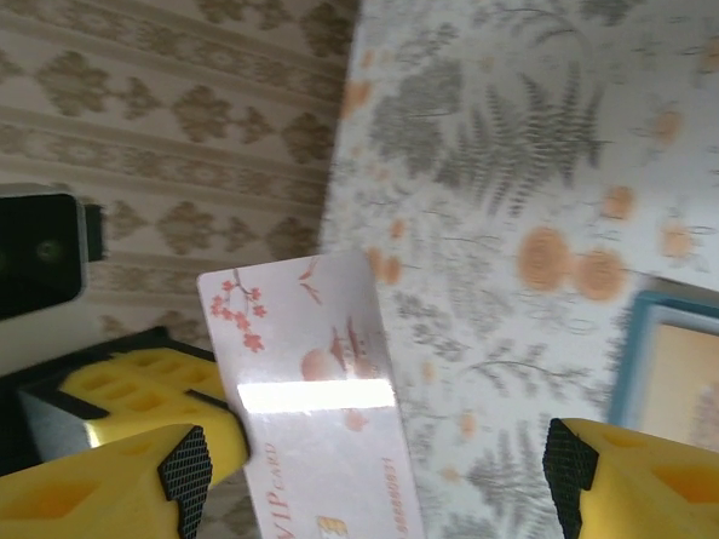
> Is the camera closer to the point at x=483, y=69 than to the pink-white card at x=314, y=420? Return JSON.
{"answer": false}
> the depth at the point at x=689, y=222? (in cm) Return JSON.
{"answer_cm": 21.3}
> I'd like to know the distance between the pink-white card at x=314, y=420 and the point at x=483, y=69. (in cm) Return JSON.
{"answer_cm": 31.8}
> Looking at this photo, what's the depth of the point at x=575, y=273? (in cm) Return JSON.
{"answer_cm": 26.6}
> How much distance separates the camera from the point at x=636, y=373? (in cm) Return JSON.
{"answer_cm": 21.6}
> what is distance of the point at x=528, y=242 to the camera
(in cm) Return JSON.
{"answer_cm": 29.9}
